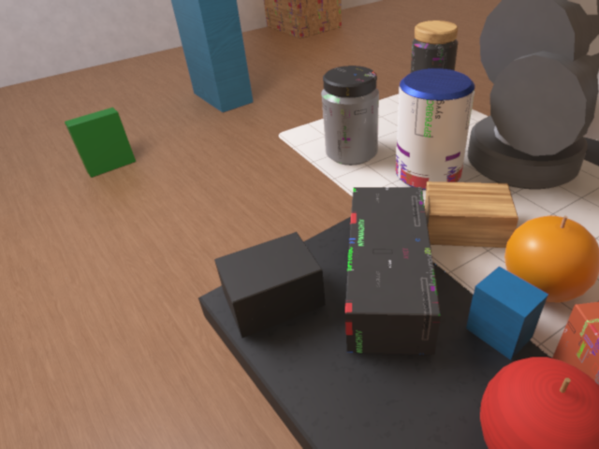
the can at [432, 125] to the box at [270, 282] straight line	226 mm
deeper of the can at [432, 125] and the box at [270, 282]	The can
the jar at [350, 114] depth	494 mm
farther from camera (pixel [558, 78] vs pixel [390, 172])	Pixel [390, 172]
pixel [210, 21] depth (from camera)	2023 mm
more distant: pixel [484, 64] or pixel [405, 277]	Pixel [484, 64]
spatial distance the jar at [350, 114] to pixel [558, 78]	204 mm
